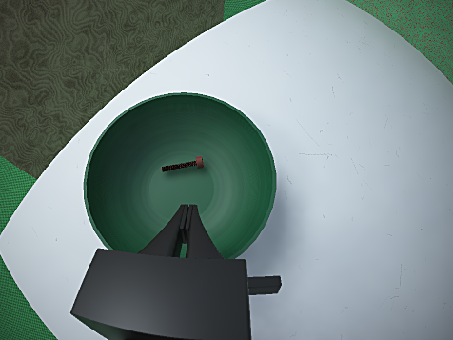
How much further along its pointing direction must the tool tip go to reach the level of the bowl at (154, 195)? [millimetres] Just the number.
55
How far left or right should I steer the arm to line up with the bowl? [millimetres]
left: 45
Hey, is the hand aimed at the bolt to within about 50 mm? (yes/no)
yes
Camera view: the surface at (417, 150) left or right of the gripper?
right
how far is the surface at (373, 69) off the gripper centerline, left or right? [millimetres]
right: 314
